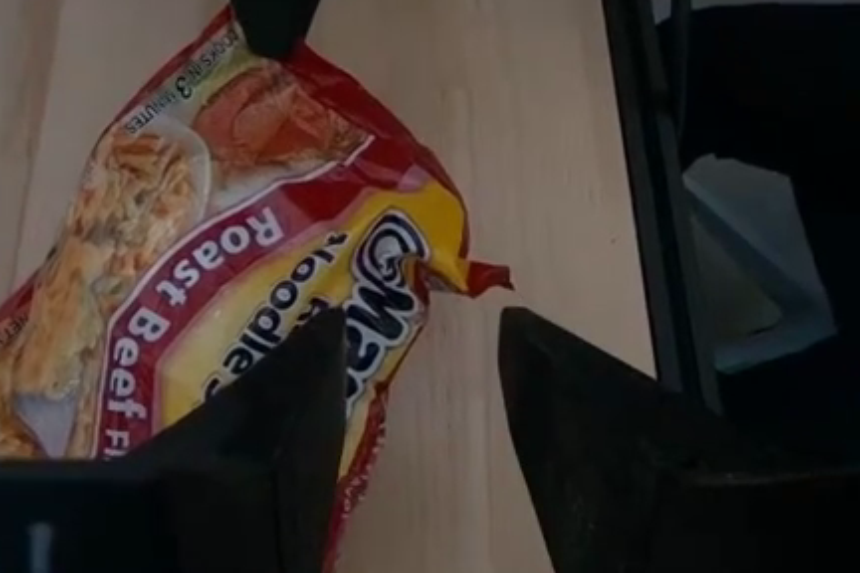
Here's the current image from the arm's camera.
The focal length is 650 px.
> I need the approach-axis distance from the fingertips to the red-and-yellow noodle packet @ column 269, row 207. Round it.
Measured along the approach axis, the fingertips are short of the red-and-yellow noodle packet @ column 269, row 207 by 0.05 meters.
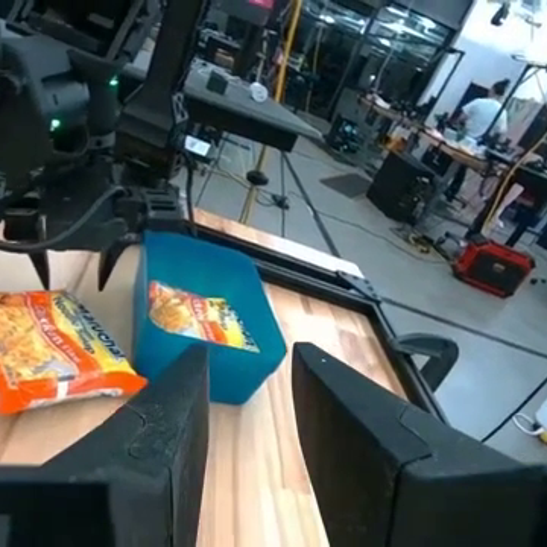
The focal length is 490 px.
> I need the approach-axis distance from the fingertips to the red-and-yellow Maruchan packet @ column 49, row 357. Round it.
Measured along the approach axis, the fingertips are short of the red-and-yellow Maruchan packet @ column 49, row 357 by 0.22 meters.
